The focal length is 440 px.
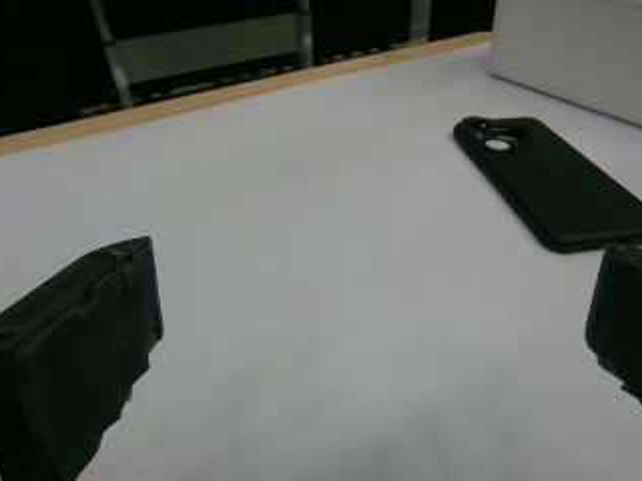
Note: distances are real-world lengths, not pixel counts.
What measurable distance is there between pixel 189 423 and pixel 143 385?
29 millimetres

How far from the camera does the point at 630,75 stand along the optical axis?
354 millimetres

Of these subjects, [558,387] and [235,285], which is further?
[235,285]

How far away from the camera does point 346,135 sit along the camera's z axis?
1.207 ft

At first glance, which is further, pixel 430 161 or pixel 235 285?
pixel 430 161

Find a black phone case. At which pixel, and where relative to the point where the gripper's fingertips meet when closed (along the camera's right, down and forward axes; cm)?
(556,181), offset (14.5, -4.7, 17.3)

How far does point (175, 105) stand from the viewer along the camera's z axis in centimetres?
48.2

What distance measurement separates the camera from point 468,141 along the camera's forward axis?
0.34m

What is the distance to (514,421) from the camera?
0.17 metres

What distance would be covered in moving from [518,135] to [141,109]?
1.255 ft

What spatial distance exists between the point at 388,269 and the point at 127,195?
18.8 centimetres

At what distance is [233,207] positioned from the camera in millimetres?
289

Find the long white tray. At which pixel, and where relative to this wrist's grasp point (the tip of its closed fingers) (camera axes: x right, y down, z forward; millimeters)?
(632,61), offset (244, -155, 235)

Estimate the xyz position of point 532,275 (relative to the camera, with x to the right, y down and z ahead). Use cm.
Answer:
(11.4, 1.9, 23.1)

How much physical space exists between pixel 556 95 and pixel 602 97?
4.4cm

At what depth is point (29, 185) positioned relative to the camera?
1.037 feet

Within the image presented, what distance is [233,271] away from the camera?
24.0cm

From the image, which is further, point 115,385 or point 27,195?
point 27,195

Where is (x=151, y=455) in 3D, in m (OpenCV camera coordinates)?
(-0.063, 0.080, 0.162)
